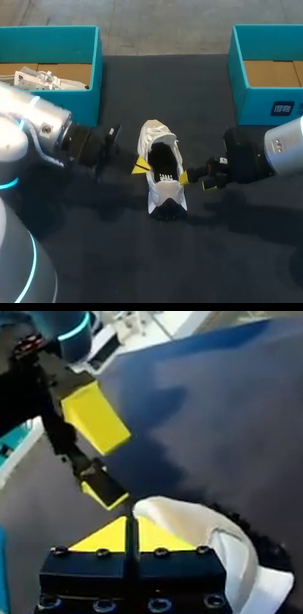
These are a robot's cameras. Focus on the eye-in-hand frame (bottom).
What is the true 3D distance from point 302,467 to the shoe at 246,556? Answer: 119 mm
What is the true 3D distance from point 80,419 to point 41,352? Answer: 61 mm
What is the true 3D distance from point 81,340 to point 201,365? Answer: 222 mm
